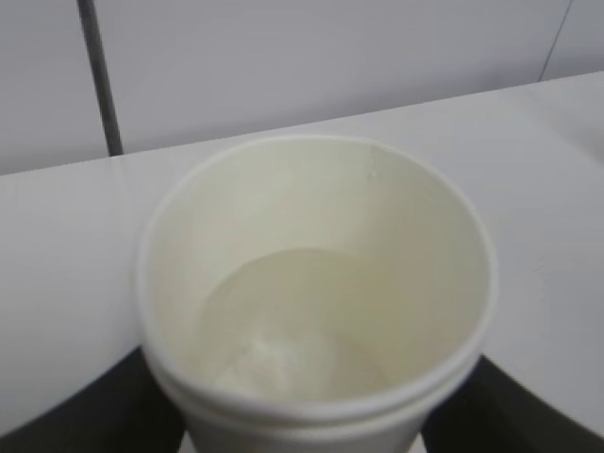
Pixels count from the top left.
[request] From the camera, how far is the spot at (275,263) (centimeters)?
[reply] 13.8
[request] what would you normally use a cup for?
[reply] A cup is normally used for holding drinks.
[request] please estimate depth for the spot at (260,174)
Answer in centimeters.
[reply] 12.0
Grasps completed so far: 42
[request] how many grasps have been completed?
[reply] 42 grasps
[request] The cup seen at (317,293) — depth (centimeters)?
[reply] 14.7
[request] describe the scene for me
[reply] An off-white cup is close to the camera, with its open top in view. Dark gripper parts show at the bottom on both sides of it. Behind it is a pale, plain surface, with a greyish area and a dark thin strip at the top left.
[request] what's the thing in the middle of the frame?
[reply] It's a plain off-white cup, seen from above at an angle.
